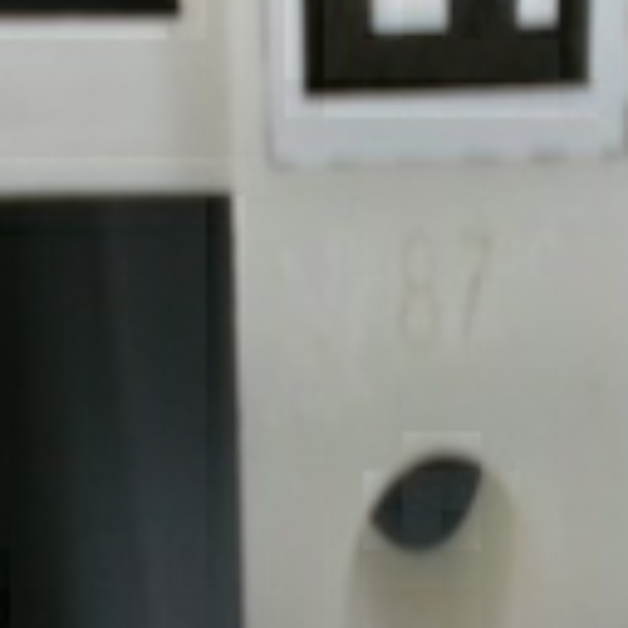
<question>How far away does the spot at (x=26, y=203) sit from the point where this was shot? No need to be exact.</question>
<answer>0.16 meters</answer>
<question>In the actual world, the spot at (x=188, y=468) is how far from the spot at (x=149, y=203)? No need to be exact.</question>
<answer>0.03 meters</answer>
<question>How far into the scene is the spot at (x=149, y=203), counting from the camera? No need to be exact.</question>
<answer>0.16 meters</answer>
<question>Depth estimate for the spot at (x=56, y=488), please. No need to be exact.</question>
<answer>0.17 meters</answer>
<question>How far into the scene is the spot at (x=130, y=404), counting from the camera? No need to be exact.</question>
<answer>0.16 meters</answer>
